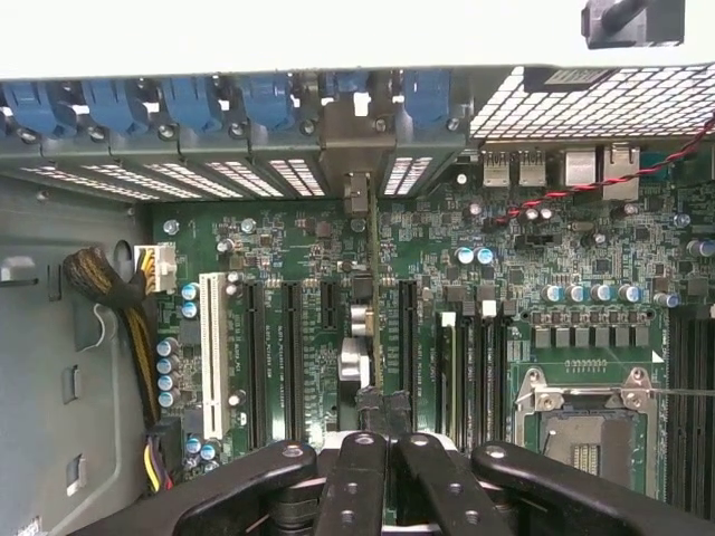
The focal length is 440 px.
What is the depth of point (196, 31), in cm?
8.3
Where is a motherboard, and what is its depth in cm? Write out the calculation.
Location: (522, 329)
Edges: (161, 339), (669, 323)
Size in pixels = √((669 − 161)² + (339 − 323)²) = 508 px
Physical size ≈ 27.1 cm
Depth = focal length × physical size ÷ size in pixels = 440 × 27.1 ÷ 508 = 23.5 cm
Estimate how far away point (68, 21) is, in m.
0.082
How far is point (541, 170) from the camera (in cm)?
21.5
